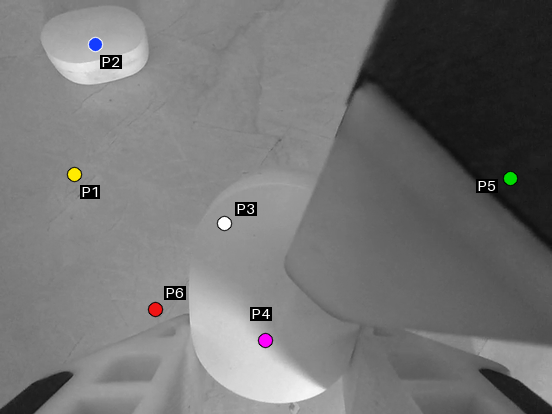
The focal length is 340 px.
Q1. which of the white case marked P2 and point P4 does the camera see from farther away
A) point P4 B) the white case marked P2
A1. B) the white case marked P2

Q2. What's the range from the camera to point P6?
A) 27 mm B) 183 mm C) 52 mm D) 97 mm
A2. B) 183 mm

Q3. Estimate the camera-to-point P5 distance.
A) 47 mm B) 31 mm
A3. B) 31 mm

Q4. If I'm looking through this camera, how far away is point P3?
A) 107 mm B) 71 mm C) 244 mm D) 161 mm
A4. B) 71 mm

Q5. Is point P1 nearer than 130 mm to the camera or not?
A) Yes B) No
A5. B) No

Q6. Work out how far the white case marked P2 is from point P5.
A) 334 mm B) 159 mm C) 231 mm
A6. C) 231 mm

